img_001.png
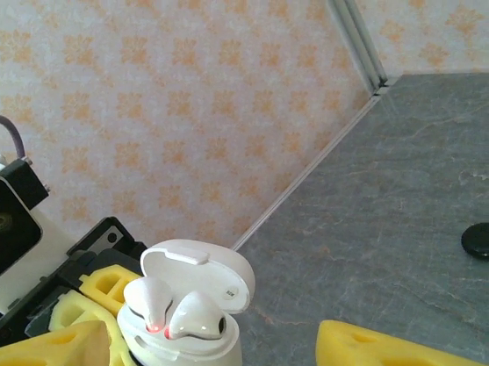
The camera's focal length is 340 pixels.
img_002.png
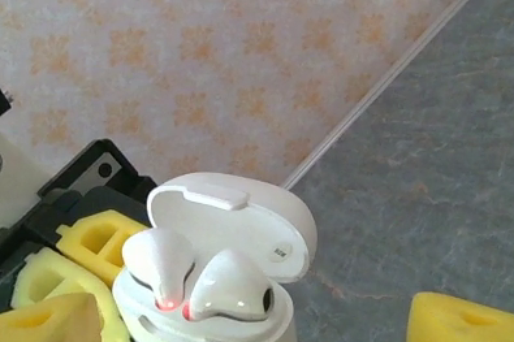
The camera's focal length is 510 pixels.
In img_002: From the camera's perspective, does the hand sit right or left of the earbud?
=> Right.
